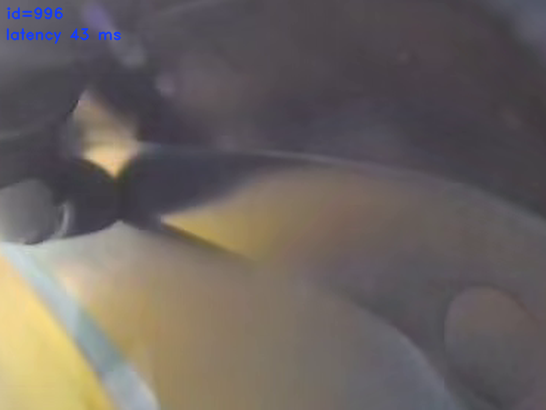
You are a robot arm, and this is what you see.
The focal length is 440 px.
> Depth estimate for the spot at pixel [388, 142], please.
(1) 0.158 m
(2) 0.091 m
2
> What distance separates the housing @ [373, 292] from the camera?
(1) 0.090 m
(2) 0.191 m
1
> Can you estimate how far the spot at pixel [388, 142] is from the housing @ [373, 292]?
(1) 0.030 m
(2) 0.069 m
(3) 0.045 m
1
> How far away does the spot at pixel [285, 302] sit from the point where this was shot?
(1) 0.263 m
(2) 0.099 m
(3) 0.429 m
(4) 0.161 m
2
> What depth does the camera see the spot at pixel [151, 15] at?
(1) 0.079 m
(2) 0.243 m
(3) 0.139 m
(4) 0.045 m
1
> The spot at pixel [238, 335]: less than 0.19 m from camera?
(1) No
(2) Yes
2
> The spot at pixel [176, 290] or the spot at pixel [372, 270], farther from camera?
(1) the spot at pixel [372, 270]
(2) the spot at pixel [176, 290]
2
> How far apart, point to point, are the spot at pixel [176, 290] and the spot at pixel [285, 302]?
0.030 m
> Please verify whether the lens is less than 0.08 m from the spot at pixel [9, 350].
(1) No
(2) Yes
1
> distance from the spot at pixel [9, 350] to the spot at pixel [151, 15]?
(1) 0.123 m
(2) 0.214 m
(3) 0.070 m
1
